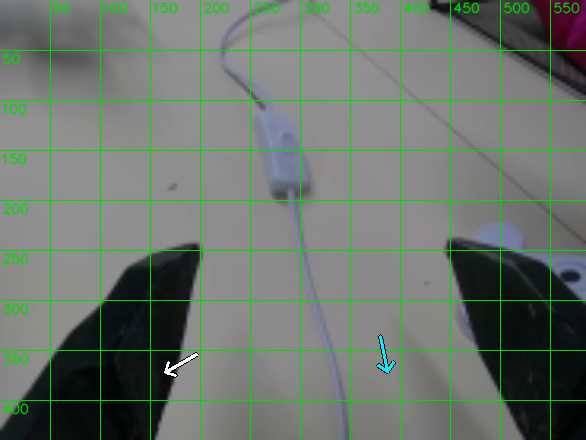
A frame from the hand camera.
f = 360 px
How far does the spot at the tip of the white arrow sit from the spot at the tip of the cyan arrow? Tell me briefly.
Close to 5.3 in.

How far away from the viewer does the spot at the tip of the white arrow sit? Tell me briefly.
That's 3.0 in.

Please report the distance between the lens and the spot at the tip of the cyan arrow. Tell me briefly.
It's 7.0 in away.

